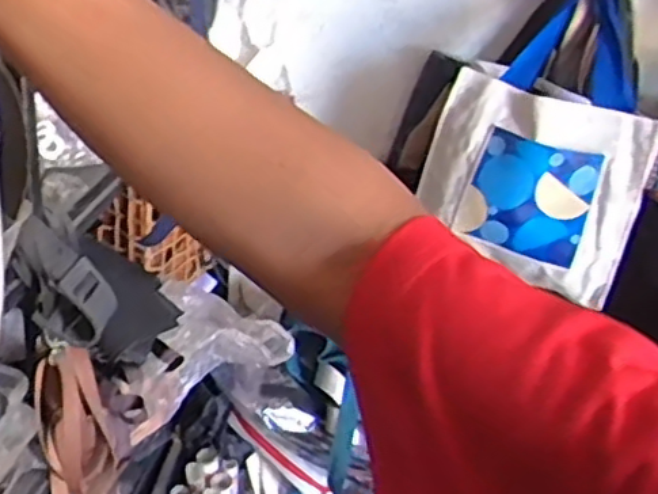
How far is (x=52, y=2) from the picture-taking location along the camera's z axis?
29.1cm

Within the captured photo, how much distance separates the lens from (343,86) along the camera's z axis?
116.2 cm

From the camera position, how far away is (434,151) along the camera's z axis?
105.6 centimetres

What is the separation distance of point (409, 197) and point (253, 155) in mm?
69

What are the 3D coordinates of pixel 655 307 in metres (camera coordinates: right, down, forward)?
(0.454, 0.084, 1.143)

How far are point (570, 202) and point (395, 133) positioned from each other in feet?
0.924

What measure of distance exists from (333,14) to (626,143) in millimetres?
421

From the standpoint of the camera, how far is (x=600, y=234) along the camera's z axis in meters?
1.046

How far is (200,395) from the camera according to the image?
1.245 metres

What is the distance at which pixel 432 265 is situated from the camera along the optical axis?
30.4 centimetres

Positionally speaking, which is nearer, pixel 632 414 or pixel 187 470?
pixel 632 414

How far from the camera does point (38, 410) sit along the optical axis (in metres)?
0.755

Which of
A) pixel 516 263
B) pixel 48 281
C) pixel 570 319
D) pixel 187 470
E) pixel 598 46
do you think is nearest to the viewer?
pixel 570 319

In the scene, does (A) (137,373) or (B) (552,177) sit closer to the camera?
(A) (137,373)

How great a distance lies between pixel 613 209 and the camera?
104.5 cm

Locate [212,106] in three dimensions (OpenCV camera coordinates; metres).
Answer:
(-0.044, -0.052, 0.299)

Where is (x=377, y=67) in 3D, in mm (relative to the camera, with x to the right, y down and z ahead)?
(68, -251, 1127)

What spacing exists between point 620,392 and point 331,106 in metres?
0.969

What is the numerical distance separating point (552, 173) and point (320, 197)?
771 mm

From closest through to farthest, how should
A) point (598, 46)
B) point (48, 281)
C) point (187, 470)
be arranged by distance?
1. point (48, 281)
2. point (598, 46)
3. point (187, 470)

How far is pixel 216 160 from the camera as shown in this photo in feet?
0.989

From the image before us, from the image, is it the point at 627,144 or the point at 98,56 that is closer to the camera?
the point at 98,56

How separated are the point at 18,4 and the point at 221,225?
0.111 metres
